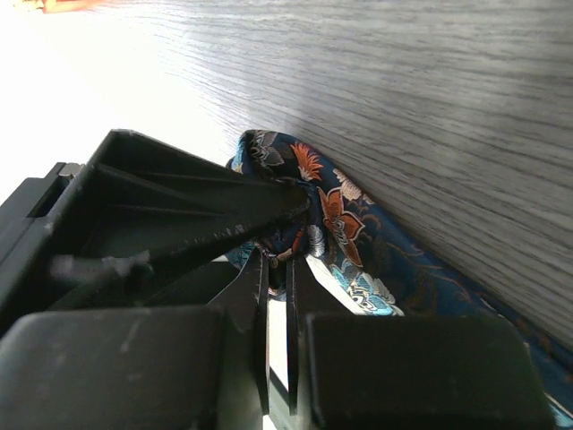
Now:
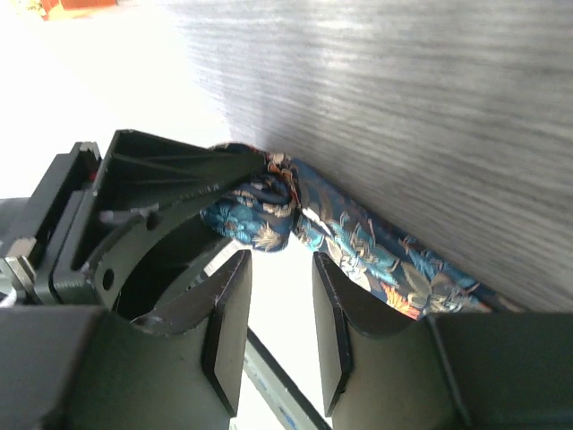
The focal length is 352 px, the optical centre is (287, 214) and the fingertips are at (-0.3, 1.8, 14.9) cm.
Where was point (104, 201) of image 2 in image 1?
[62, 240]
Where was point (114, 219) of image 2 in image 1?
[72, 274]
